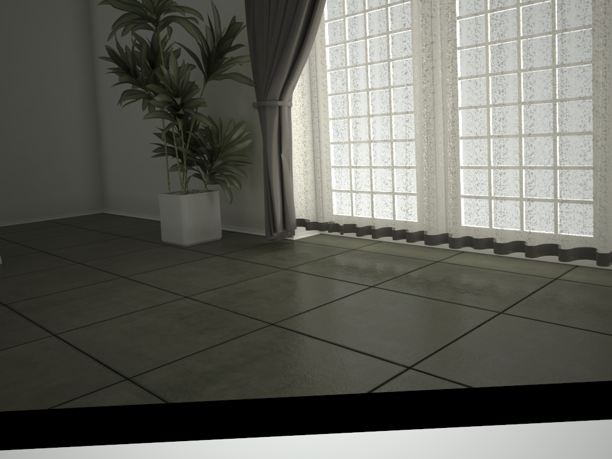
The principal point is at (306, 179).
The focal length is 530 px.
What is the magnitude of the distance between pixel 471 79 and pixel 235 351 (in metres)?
1.76

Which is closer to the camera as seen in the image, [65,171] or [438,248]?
[438,248]

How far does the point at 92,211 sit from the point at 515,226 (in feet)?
15.1

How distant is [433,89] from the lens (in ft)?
8.96

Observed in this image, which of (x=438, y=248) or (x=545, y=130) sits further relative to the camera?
(x=438, y=248)

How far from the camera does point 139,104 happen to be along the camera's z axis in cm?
506

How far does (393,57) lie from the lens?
290 centimetres

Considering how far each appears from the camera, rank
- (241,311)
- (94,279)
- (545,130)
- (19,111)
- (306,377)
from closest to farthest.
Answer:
(306,377)
(241,311)
(545,130)
(94,279)
(19,111)

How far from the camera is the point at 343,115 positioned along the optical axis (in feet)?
10.5

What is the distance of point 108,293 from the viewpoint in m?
2.54

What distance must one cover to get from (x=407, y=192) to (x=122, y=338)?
1643 mm

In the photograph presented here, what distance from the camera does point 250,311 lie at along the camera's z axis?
7.11 ft

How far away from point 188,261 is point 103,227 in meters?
1.89

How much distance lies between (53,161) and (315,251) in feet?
11.4

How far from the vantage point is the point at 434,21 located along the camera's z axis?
2.70 meters

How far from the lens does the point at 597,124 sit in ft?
7.49

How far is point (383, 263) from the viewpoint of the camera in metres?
2.88

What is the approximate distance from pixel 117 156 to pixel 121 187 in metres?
0.33

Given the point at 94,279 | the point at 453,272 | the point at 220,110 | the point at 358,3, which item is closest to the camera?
the point at 453,272

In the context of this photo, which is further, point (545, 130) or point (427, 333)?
point (545, 130)

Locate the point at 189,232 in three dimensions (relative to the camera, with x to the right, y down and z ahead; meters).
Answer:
(-0.81, 0.36, 3.64)

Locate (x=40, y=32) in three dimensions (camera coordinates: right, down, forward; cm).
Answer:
(-267, -148, 531)

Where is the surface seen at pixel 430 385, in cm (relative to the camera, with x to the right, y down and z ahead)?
(34, 57, 146)
